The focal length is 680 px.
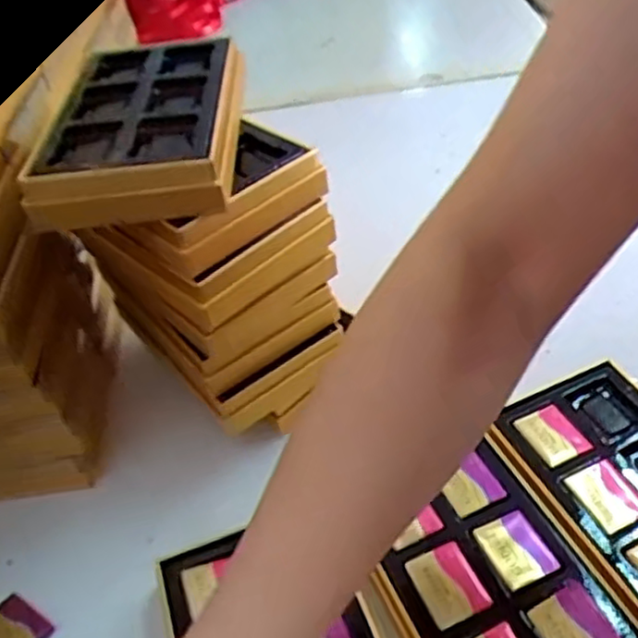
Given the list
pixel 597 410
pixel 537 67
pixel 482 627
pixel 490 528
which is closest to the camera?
pixel 537 67

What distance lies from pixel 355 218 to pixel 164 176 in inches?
26.63

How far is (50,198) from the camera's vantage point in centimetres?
34.5

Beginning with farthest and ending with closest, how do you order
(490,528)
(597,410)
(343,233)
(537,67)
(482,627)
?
(343,233) → (597,410) → (490,528) → (482,627) → (537,67)

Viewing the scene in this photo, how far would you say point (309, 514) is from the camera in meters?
0.257

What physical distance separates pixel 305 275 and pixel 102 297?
0.668 ft

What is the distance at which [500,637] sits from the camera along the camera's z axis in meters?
0.335

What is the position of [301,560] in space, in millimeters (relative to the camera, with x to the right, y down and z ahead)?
(-6, 91, 253)

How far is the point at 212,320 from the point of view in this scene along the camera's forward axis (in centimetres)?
37.8

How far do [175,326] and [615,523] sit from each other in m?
0.278

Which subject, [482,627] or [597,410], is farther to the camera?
[597,410]

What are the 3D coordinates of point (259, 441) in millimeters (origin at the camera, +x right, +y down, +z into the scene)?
(-41, 84, 464)

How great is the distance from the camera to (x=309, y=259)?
0.418 metres

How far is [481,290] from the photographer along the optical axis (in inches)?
10.01

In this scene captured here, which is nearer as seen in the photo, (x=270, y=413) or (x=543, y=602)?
(x=543, y=602)

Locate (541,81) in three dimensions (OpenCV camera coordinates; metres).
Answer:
(0.085, -0.091, 0.258)

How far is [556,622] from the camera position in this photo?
336mm

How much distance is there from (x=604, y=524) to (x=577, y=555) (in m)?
0.026

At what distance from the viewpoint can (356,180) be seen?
0.942 m

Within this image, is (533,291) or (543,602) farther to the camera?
(543,602)

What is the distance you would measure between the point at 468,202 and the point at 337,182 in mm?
666

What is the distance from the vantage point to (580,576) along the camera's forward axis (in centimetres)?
35.1

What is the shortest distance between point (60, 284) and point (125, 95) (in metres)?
0.142
